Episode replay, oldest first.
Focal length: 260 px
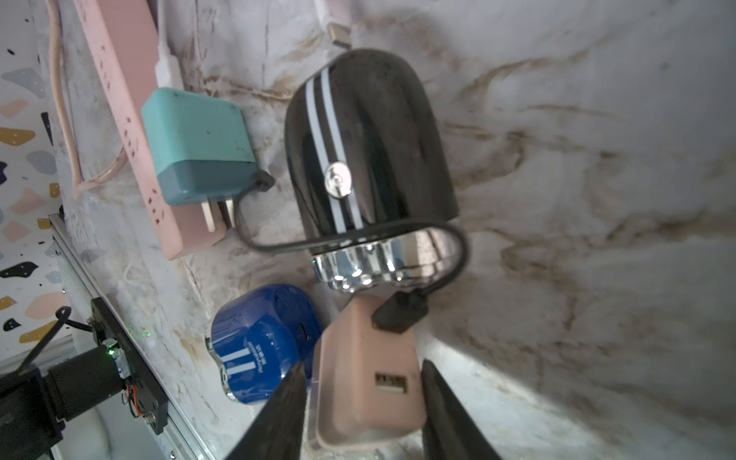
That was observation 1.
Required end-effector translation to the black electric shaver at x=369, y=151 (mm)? Approximately 1 mm right, 74 mm up and 10 mm forward.
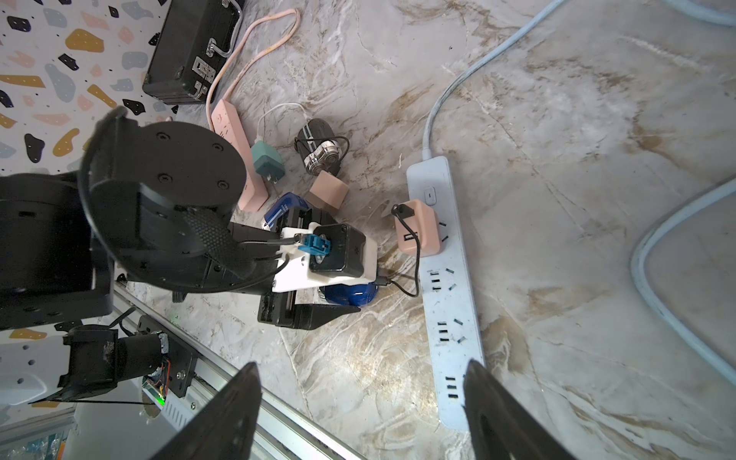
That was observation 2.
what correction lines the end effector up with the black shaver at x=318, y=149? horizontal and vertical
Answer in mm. Slide 60 mm left and 23 mm up.
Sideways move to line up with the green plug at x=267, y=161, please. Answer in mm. Just about 141 mm left.
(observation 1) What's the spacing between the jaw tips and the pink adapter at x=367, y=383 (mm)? The fingertips are 24 mm from the pink adapter at x=367, y=383.
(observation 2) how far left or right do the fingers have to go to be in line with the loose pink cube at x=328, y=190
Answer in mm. Just about 45 mm left.
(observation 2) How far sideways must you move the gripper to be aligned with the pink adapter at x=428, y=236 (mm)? It's 53 mm right.
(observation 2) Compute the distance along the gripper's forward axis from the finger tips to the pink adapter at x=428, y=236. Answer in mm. The pink adapter at x=428, y=236 is 126 mm ahead.
